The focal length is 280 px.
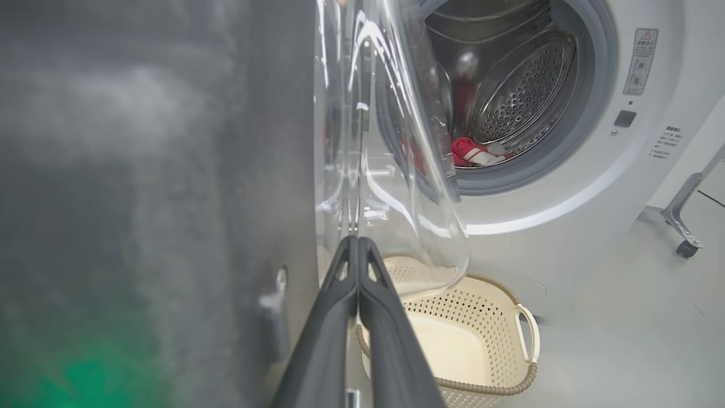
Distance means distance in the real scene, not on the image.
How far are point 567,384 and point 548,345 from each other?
80 mm

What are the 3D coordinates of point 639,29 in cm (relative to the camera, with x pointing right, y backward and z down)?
(33.6, -30.3, -23.3)

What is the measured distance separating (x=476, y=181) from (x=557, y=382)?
1.404ft

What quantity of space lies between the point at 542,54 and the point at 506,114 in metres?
0.14

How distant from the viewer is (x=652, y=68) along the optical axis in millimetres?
321

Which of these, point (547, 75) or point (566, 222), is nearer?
point (566, 222)

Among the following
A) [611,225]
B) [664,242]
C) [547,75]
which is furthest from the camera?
[664,242]

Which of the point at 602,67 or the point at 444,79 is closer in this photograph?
the point at 602,67

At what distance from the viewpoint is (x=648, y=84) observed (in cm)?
33.1

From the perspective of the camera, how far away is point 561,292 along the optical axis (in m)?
0.55

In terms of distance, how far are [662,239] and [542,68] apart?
2.720 feet

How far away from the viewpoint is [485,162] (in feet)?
1.66

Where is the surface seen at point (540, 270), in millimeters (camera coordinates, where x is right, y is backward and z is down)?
(347, -524, 92)

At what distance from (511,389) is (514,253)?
234 mm

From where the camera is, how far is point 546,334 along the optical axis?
0.60m

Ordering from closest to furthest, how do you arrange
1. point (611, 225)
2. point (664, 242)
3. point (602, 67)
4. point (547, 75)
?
point (602, 67), point (611, 225), point (547, 75), point (664, 242)

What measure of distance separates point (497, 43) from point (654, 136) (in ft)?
1.30

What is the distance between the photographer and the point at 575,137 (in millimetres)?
388

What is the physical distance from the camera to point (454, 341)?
57.2 cm

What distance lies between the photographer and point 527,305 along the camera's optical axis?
23.16 inches

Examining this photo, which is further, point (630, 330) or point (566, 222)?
point (630, 330)

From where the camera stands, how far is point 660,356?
1.874ft

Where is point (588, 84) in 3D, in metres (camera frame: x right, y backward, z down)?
(0.305, -0.352, -0.185)
